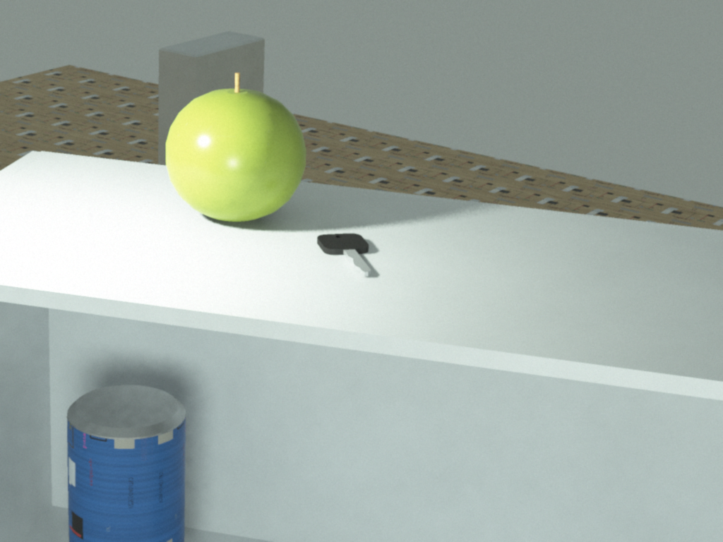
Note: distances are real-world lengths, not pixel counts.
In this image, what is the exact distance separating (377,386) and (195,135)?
215 millimetres

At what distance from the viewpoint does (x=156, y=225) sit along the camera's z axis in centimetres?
90.6

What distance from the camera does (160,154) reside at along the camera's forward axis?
338.1 cm

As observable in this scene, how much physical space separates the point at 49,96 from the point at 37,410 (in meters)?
5.708

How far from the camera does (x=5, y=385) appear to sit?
100.5cm

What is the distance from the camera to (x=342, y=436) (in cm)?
103.5

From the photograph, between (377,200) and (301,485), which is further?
(301,485)

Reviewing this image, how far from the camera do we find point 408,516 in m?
1.042

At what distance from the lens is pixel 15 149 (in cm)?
592.9

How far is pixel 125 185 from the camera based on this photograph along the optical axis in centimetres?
96.8

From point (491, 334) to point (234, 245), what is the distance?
16.5 cm

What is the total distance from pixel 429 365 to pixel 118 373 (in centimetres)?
19.7

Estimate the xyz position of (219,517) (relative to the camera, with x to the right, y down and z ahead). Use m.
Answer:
(-0.089, 0.155, 1.074)

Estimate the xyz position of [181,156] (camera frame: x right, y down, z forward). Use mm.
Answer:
(-93, -59, 888)

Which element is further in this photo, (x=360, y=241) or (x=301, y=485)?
(x=301, y=485)

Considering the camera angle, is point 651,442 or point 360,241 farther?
point 651,442

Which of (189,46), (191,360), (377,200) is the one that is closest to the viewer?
(377,200)

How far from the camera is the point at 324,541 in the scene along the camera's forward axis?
1.062 metres

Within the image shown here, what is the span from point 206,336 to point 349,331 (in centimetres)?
27.2

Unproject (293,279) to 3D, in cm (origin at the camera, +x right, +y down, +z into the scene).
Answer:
(-3.3, 0.4, 83.8)

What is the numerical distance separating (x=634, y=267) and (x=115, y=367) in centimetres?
34.7

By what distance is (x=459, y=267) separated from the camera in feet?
2.842

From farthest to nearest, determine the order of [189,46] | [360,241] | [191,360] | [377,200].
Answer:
1. [189,46]
2. [191,360]
3. [377,200]
4. [360,241]
